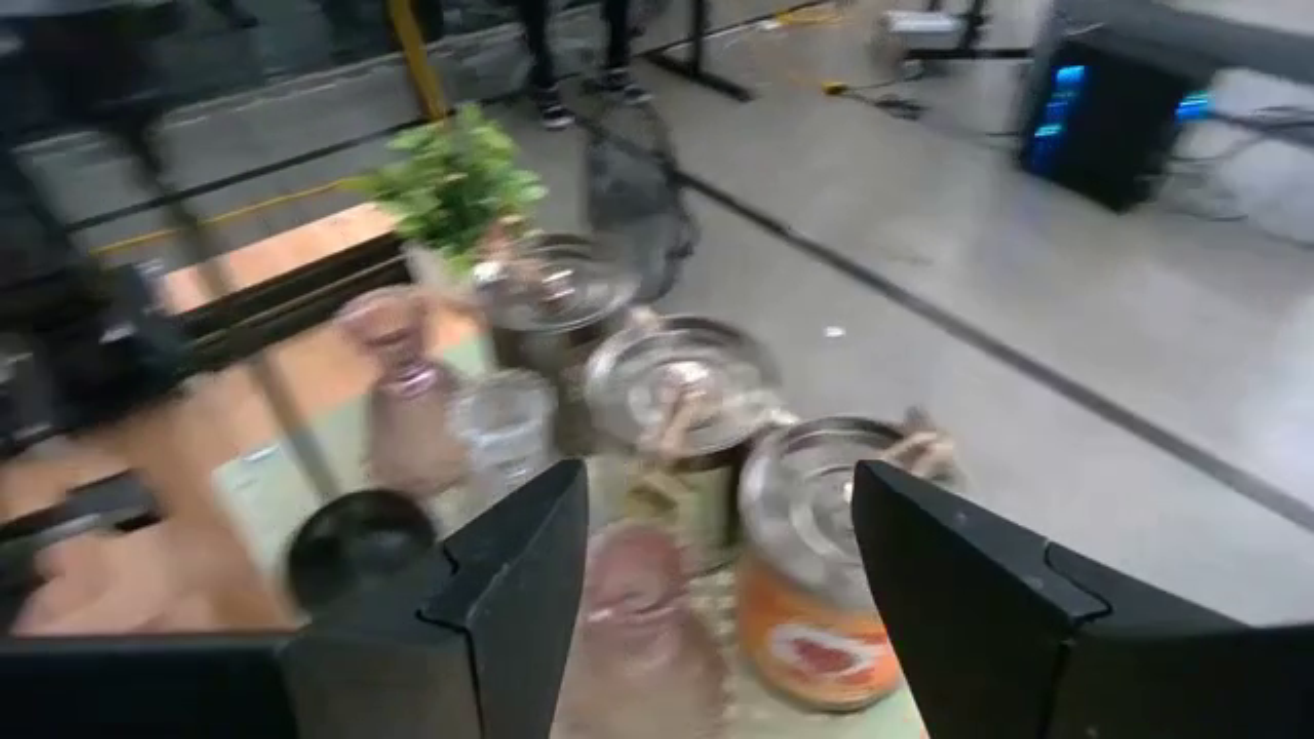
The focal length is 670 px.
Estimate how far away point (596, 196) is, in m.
1.93
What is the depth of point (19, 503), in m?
0.47
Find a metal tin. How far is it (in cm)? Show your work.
Position in the image: (678, 358)
Opposite edges: (592, 412), (746, 458)
Size in pixels = sqrt((746 - 592)**2 + (458 - 412)**2) = 161 px
Actual size ~ 5.9 cm
Distance from the camera = focal length * actual size / size in pixels = 670 * 5.9 / 161 = 24.6 cm
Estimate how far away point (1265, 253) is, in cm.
221.9
